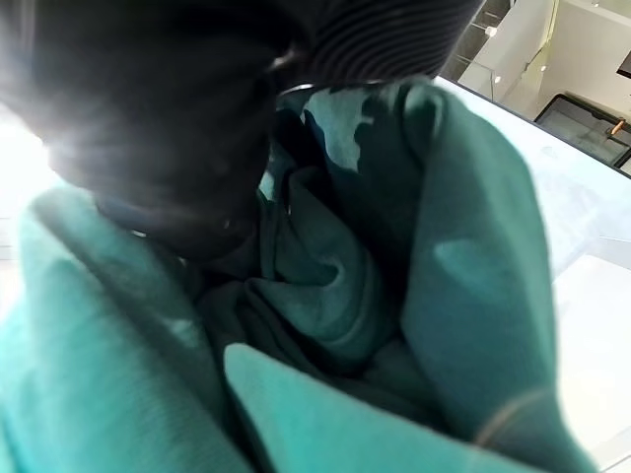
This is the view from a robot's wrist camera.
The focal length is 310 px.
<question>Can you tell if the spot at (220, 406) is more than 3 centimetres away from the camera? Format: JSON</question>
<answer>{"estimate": true}</answer>
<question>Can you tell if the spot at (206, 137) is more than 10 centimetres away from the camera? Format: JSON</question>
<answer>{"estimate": false}</answer>
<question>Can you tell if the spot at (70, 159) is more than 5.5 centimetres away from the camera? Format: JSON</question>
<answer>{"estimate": true}</answer>
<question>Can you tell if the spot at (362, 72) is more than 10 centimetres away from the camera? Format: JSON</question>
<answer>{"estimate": false}</answer>
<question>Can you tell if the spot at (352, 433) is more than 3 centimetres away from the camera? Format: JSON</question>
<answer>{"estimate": true}</answer>
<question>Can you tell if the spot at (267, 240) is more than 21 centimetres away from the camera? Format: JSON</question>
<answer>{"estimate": false}</answer>
